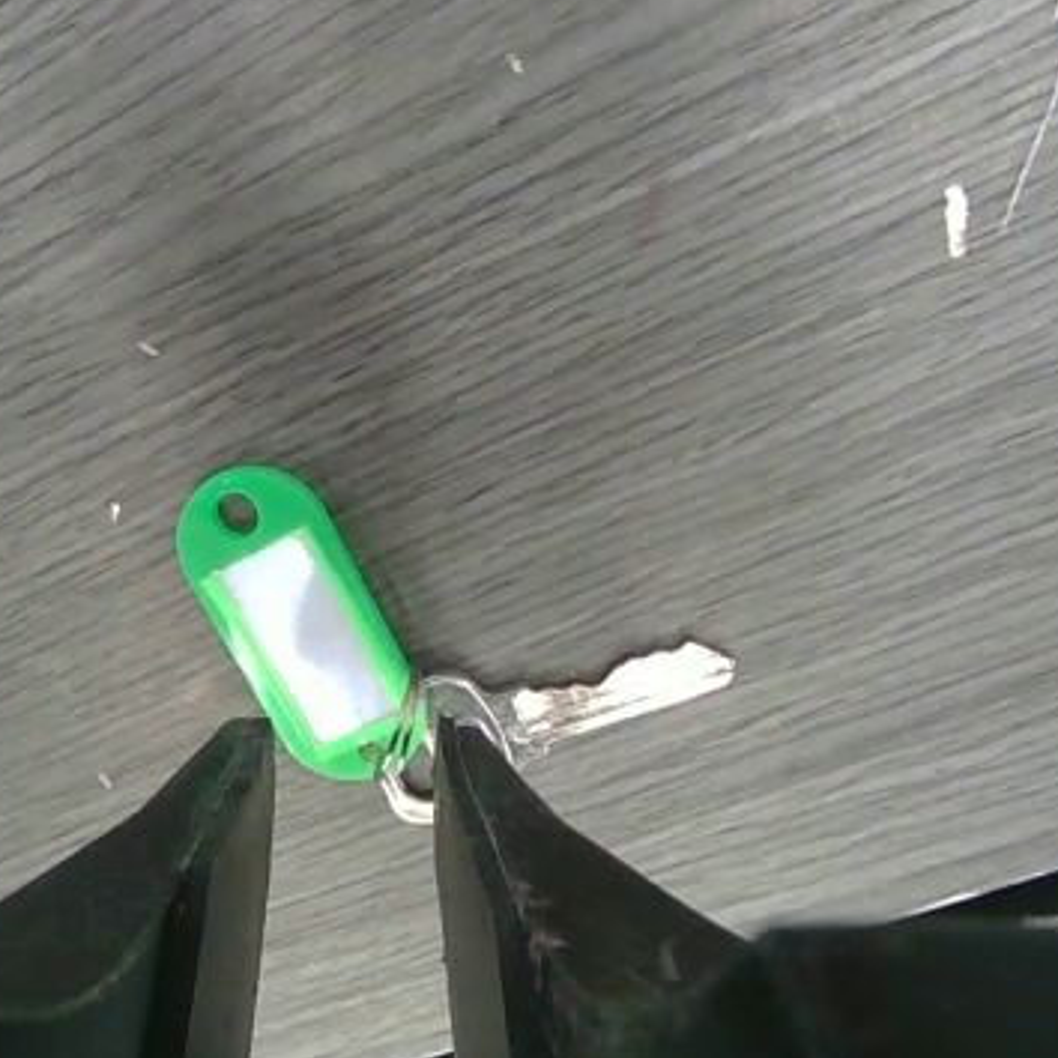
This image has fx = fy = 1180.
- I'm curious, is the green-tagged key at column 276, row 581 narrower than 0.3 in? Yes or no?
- No.
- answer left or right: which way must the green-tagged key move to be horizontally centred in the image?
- Right.
